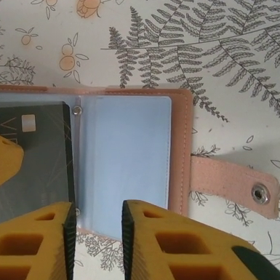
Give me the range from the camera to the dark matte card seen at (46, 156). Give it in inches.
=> 8
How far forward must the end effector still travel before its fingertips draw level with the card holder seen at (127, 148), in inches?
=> 4
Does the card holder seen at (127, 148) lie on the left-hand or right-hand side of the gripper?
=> right
